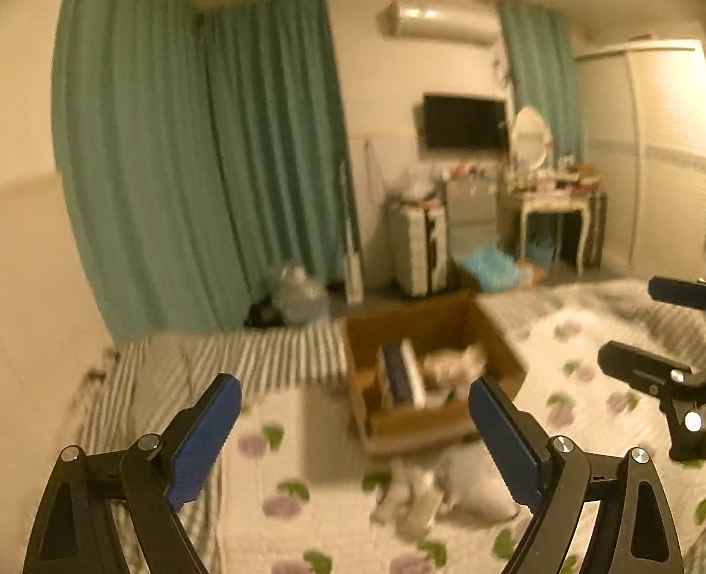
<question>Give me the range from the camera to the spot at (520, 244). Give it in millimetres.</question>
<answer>2017mm</answer>
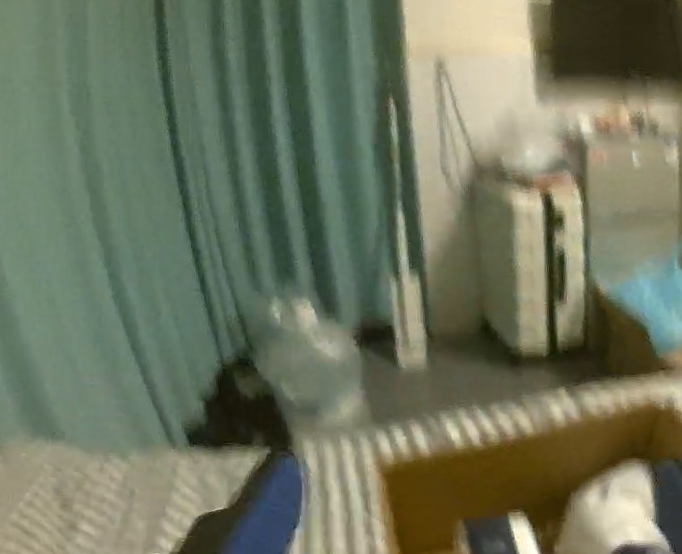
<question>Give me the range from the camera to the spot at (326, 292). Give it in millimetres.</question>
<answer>2275mm</answer>
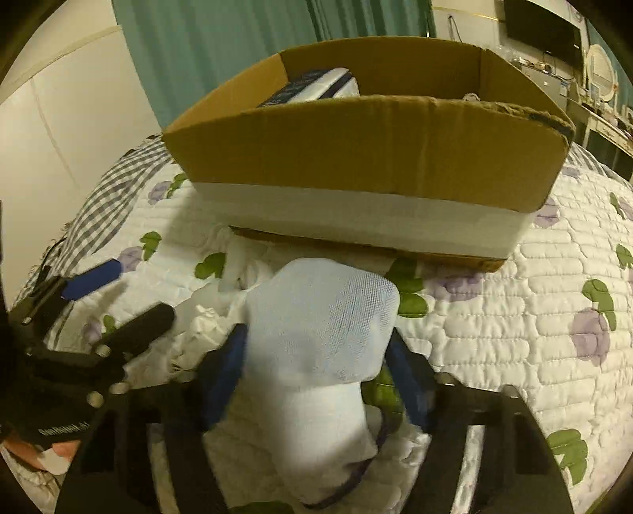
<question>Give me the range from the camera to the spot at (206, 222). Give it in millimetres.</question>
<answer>219mm</answer>
